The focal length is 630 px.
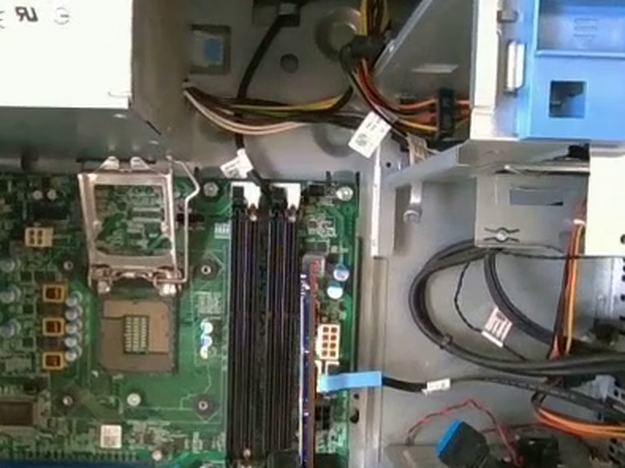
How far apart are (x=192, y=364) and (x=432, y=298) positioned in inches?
5.54

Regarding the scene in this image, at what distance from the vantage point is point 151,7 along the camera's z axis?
224mm

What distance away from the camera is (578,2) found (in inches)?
7.69

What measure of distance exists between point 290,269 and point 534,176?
0.420 feet

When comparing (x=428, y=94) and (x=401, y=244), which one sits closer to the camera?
(x=428, y=94)

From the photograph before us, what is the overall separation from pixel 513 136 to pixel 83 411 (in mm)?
262

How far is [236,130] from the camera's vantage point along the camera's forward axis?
333 millimetres

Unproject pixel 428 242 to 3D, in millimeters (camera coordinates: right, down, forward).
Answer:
(64, 5, 359)

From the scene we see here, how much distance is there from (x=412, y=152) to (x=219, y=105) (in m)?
0.102

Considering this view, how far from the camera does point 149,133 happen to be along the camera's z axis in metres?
0.244

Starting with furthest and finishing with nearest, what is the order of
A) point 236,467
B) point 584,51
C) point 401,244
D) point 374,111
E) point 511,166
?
point 401,244
point 236,467
point 374,111
point 511,166
point 584,51

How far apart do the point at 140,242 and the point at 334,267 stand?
0.106m

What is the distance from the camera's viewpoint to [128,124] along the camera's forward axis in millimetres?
219

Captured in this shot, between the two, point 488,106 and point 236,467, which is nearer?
point 488,106

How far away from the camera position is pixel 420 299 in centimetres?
35.4

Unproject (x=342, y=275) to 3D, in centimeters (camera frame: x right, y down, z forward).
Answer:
(1.5, 2.3, 33.3)

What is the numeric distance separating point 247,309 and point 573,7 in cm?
20.6

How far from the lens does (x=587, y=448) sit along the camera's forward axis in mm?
356

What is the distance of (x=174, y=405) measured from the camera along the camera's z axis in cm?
33.5

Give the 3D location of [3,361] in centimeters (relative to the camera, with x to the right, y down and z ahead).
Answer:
(-16.9, 7.0, 32.6)

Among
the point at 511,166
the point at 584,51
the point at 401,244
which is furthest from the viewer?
the point at 401,244

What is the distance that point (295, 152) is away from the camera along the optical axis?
349 mm
